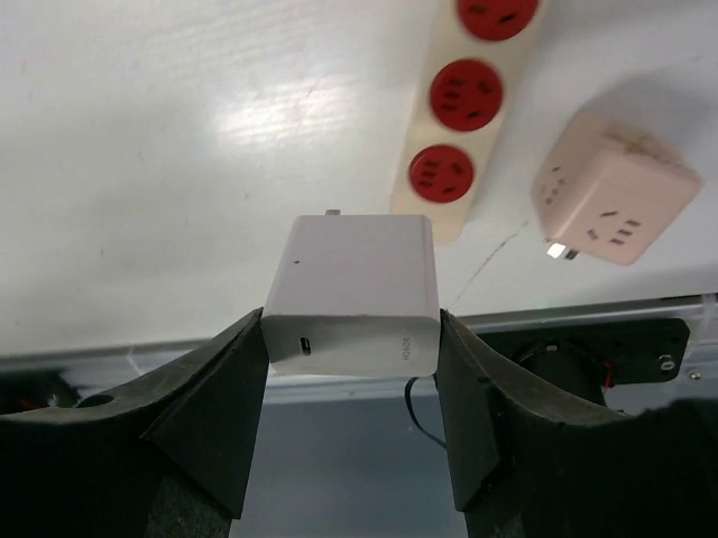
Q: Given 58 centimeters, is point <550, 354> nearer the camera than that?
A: yep
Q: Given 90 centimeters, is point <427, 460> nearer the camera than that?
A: yep
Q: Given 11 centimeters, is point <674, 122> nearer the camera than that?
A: nope
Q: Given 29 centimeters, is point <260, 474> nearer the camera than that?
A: nope
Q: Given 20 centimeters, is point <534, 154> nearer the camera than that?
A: nope
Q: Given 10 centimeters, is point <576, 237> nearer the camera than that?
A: nope
